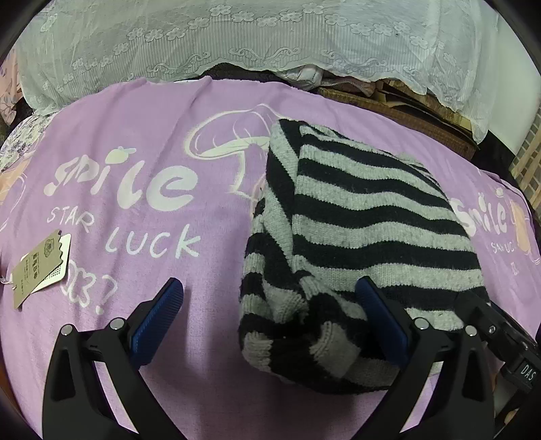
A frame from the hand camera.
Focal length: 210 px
With the surface at (x=409, y=326) as zero, what's the depth of the folded black-and-grey striped knit sweater at (x=365, y=216)? -> 5.8 centimetres
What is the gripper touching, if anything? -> The right finger is touching or pressed up against the striped fabric item, while the left finger is not on it.
Determine the distance from the surface at (x=178, y=234) to the folded black-and-grey striped knit sweater at (x=365, y=216). -> 13.5 centimetres
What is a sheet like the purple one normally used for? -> Covering a bed
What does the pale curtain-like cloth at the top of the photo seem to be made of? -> It seems to be made of a thin, lacy fabric.
Distance of the surface at (x=263, y=80) from the lens? -> 43.7 centimetres
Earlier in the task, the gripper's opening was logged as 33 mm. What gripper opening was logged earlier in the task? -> The logged gripper opening was 33 mm.
